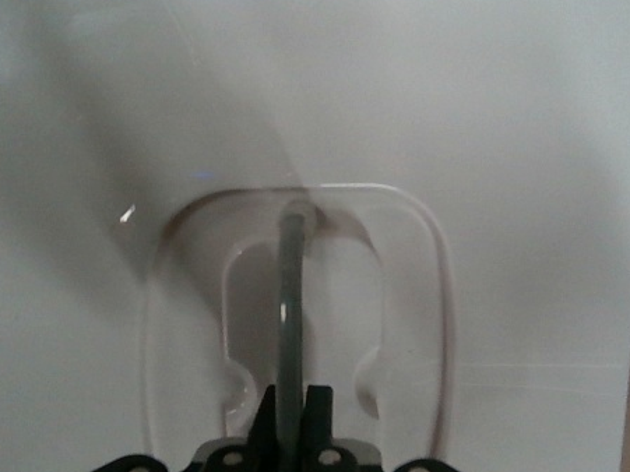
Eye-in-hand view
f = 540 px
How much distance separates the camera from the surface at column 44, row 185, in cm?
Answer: 15.5 cm.
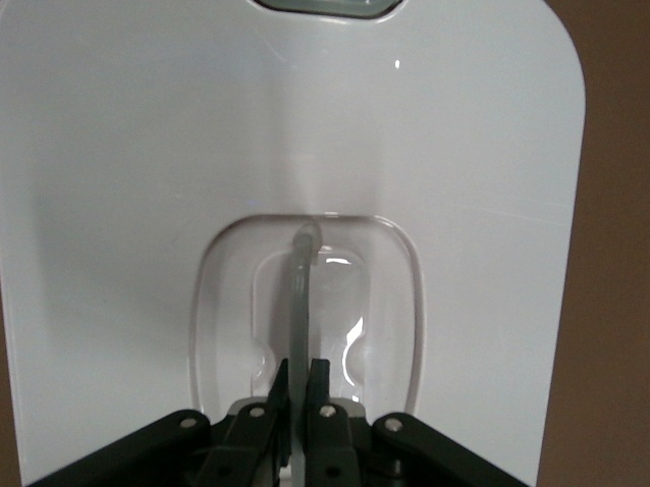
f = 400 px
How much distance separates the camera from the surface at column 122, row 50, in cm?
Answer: 13.8 cm.
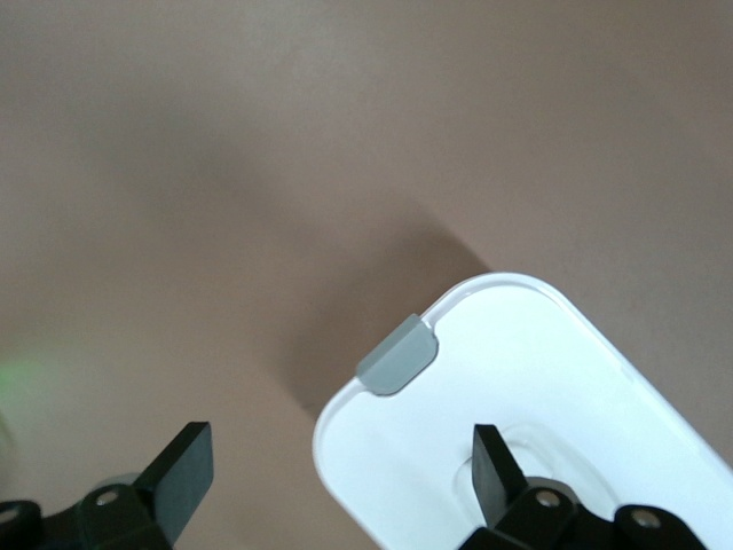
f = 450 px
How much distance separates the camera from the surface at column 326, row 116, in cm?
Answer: 46.6 cm.
